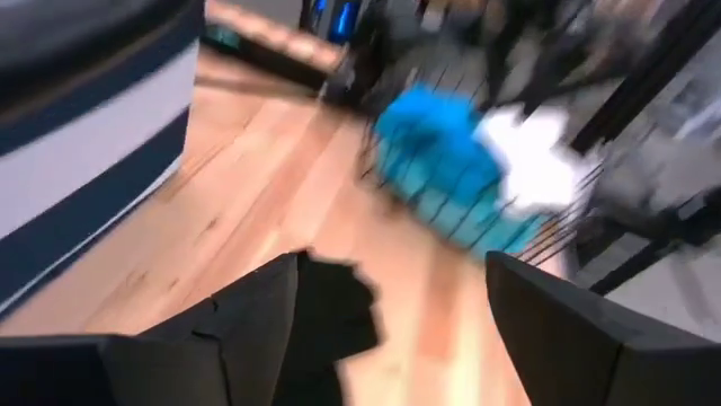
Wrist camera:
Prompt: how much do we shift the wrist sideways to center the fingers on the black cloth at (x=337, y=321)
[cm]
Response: left 3.6 centimeters

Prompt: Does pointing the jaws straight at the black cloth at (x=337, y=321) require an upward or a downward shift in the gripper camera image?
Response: down

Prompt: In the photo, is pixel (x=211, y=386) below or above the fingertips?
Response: below

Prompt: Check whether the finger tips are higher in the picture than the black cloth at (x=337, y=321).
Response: yes

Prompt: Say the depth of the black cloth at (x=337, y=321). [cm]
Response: 35.5 centimeters

